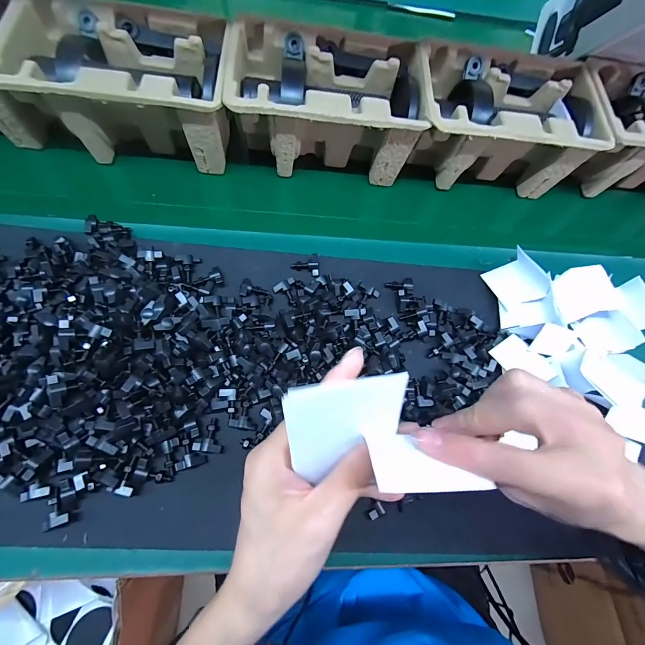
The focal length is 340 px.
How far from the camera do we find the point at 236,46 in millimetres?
376

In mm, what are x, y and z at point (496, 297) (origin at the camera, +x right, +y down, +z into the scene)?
(210, -30, 408)

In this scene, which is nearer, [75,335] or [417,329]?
[75,335]

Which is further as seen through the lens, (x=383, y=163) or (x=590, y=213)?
(x=590, y=213)

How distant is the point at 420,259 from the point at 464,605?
1.325ft

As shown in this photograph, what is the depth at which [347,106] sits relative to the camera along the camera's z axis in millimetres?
366

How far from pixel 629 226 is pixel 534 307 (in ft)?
1.056

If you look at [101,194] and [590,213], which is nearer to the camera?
[101,194]

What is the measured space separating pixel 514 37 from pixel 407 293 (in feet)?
2.373

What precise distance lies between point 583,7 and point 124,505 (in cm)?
80.1

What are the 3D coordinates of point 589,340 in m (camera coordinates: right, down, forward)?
(0.313, 0.021, 0.397)

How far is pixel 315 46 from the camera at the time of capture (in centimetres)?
39.4

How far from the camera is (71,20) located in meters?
0.370

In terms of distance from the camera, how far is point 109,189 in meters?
0.453

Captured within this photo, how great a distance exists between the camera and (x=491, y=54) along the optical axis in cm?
42.9

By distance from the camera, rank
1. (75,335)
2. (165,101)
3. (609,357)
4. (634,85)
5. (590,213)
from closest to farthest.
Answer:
(75,335) → (165,101) → (609,357) → (634,85) → (590,213)

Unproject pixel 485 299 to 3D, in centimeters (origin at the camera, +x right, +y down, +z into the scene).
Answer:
(19.8, -2.8, 41.1)

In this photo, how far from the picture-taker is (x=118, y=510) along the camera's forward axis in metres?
0.296

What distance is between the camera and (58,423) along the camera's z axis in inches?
11.42

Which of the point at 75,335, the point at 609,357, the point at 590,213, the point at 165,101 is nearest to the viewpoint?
the point at 75,335

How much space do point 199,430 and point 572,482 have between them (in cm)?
28.2

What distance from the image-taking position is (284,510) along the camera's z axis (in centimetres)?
18.0

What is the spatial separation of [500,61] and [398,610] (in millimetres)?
643
